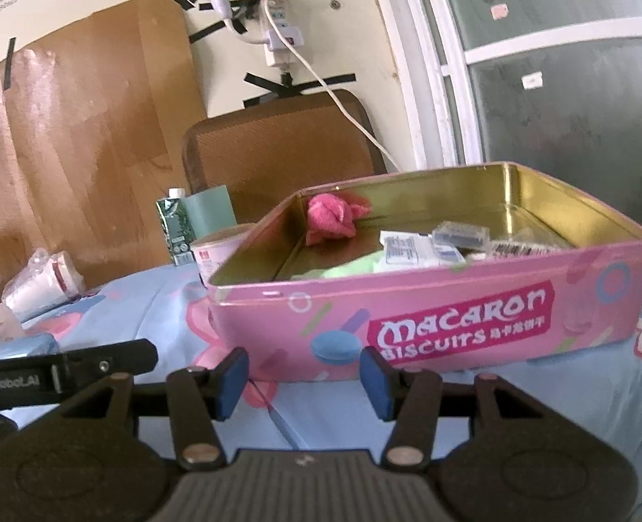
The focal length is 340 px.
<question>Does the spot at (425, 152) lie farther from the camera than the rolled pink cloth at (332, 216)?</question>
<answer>yes</answer>
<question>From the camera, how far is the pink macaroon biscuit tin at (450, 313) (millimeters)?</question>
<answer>170</answer>
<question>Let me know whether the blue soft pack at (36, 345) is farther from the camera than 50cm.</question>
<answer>no</answer>
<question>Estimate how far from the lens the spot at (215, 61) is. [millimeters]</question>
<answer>560</answer>
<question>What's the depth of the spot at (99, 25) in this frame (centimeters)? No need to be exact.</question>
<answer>45</answer>
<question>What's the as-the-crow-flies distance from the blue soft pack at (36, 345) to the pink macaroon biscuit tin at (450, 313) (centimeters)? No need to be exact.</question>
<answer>38</answer>
